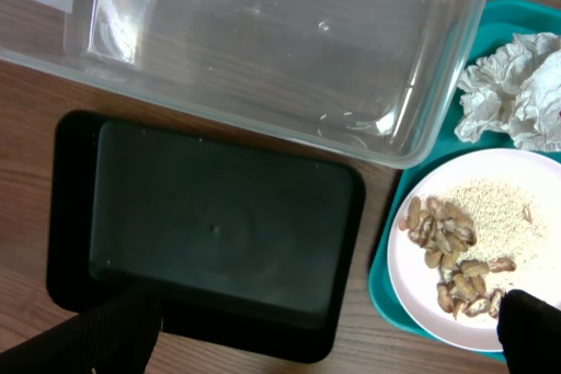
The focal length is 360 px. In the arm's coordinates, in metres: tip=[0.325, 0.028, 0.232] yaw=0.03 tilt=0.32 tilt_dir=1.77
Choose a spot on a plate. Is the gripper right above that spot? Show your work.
Plate: pixel (530, 171)
Going straight down, the gripper lands at: (344, 179)
Gap right in the image: about 0.160 m
Gap up in the image: about 0.012 m
Image right, in the arm's axes = (cos(yaw), sin(yaw)) = (cos(0.03), sin(0.03)) = (1.000, 0.030)
Image up, in the arm's axes = (-sin(yaw), cos(yaw)) = (-0.030, 1.000)
Move = gap right * image right + gap up * image up = 0.160 * (1.000, 0.030) + 0.012 * (-0.030, 1.000) = (0.160, 0.017) m
Target = tip + move = (0.325, 0.028) + (0.160, 0.017) = (0.485, 0.045) m
Length of the move = sqrt(0.160^2 + 0.017^2) = 0.161 m
Lined up (within 0.02 m)? 0.161 >= 0.02, so no
